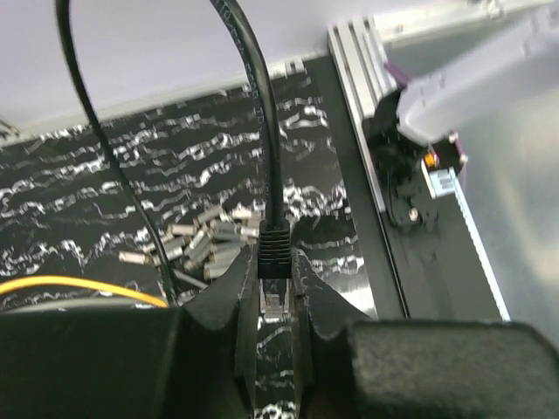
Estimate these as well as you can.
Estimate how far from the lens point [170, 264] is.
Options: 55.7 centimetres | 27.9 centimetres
55.7 centimetres
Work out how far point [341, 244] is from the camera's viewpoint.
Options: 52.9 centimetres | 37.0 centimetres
52.9 centimetres
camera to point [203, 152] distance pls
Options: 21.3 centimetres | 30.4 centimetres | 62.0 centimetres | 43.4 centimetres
62.0 centimetres
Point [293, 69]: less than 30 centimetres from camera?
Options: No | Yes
No
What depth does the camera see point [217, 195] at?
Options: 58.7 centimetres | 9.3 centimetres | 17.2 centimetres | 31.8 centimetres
58.7 centimetres
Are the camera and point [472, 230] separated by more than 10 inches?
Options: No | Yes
Yes
